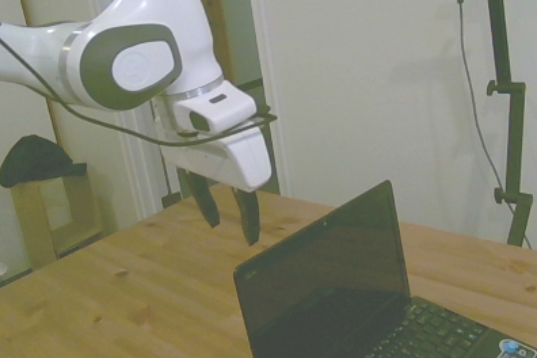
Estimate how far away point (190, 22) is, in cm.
59.4
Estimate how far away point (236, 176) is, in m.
0.628
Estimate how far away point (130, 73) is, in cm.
53.6
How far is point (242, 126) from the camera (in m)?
0.611
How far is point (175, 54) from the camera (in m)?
0.570
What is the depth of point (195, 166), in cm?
69.0
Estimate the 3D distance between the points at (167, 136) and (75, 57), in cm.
21.2
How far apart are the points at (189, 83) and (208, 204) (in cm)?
20.7
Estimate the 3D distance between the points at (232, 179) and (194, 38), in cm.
17.1
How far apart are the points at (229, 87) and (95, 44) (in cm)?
17.0
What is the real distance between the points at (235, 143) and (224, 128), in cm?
2.1
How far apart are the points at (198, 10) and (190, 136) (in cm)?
15.1
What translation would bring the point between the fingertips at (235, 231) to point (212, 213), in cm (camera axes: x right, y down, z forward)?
-3.5, -2.1, 1.9
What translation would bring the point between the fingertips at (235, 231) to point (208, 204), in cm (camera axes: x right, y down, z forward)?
-3.9, -3.5, 1.3
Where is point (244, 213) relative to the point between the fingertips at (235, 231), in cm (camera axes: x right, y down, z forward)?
2.0, -3.5, -6.5
